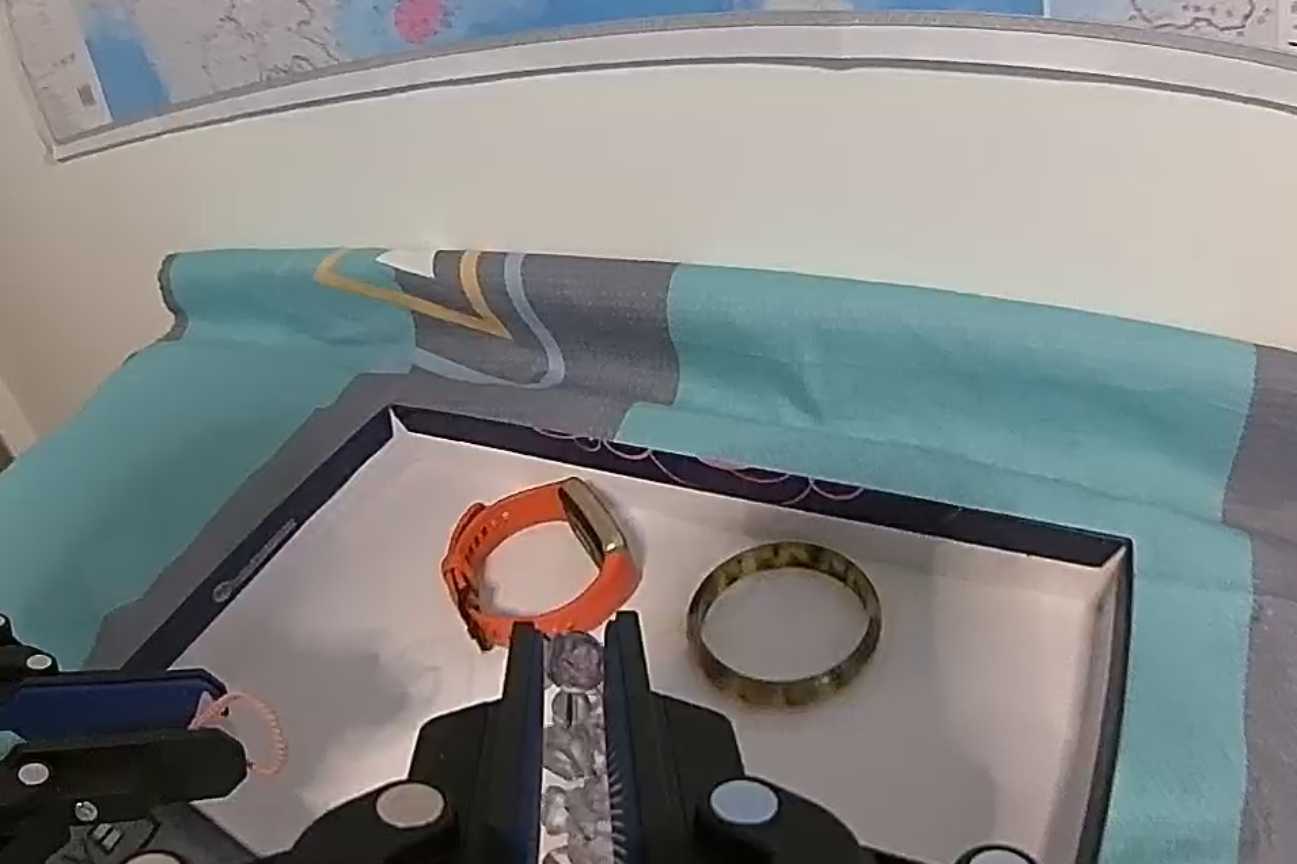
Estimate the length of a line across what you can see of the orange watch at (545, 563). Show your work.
Actual span ≈ 6.2 cm
Edges: (449, 591), (625, 541)
Span in the image = √((625 − 449)² + (591 − 541)²) = 183 px
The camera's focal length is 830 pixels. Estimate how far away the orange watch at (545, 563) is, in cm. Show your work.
Depth = focal length × actual span ÷ span in the image = 830 × 6.2 ÷ 183 = 28.1 cm
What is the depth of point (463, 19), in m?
0.351
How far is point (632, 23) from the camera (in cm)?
31.2
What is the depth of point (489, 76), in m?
0.368
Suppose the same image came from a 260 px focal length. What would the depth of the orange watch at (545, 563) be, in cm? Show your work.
Depth = focal length × actual span ÷ span in the image = 260 × 6.2 ÷ 183 = 8.8 cm
